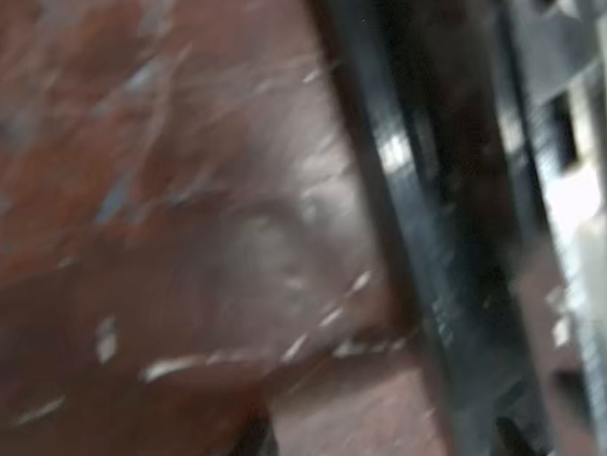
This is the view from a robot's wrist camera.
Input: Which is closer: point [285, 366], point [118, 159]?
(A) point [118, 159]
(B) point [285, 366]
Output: (A)
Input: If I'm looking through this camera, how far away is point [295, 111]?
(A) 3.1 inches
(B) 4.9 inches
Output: (A)
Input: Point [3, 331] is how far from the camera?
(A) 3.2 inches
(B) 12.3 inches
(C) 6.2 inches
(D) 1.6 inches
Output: (A)
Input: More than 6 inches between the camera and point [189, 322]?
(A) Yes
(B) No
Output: (B)
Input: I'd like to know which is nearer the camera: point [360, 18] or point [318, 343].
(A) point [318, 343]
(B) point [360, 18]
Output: (B)
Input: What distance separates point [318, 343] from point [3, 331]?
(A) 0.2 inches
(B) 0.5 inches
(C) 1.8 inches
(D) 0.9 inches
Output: (C)
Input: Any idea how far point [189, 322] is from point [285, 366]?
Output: 0.7 inches
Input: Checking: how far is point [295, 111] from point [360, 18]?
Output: 0.6 inches
